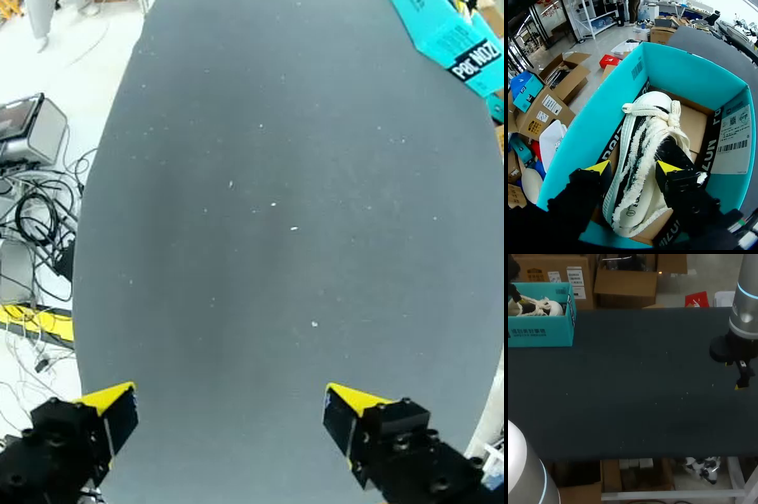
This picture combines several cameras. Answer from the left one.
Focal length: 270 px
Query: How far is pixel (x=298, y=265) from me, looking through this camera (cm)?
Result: Somewhere near 26.1 centimetres.
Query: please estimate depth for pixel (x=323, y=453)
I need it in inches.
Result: 10.0 inches or so.
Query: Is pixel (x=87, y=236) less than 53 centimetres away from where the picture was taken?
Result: Yes.
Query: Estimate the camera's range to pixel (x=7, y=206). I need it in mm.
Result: It's 705 millimetres away.
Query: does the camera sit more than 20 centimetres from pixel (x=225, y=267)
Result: Yes.
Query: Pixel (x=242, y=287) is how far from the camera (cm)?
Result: Approximately 25.1 centimetres.
